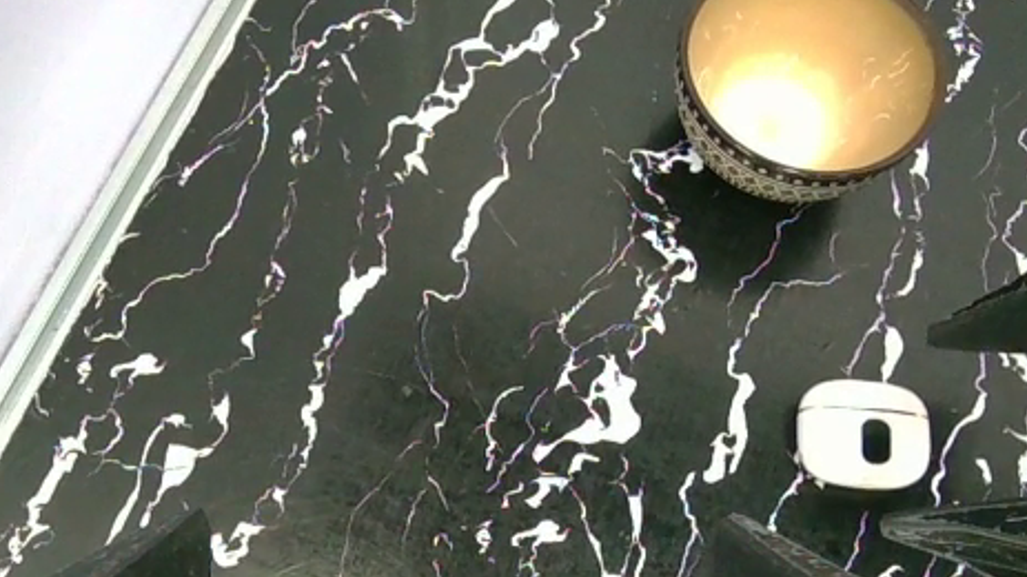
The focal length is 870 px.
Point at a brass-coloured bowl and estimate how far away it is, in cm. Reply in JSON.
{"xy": [808, 58], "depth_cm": 39.3}
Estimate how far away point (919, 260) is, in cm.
40.0
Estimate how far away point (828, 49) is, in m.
0.389
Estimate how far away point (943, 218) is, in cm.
40.6
